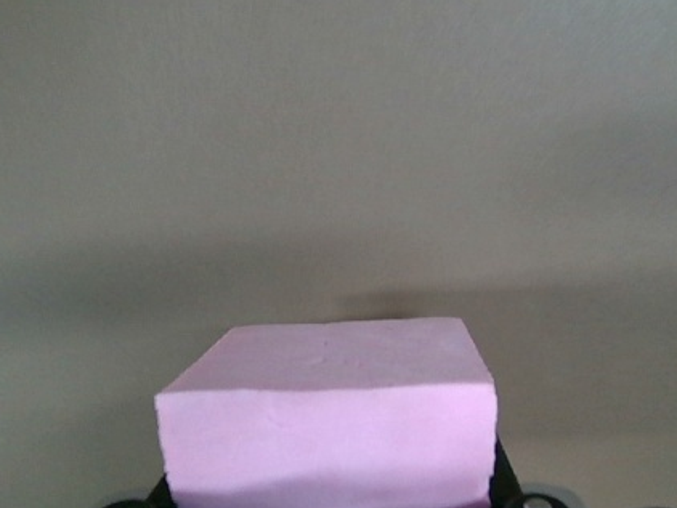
The pink block at (x=326, y=446) lies at roughly 5 inches from the camera.
The distance from the camera to the spot at (x=259, y=119) is 8 inches.
The estimated distance from the spot at (x=135, y=423) to the pink block at (x=326, y=446) is 6 inches.
The direct distance between the spot at (x=499, y=23) and the spot at (x=259, y=119) works out to 3 inches.
Measured in 3D, the distance from the spot at (x=162, y=24) to the spot at (x=20, y=247) is 4 inches.
Between the spot at (x=162, y=24) and the spot at (x=135, y=423), the one more in the foreground is the spot at (x=162, y=24).
The distance between the lens and the spot at (x=243, y=471) is 5 inches.
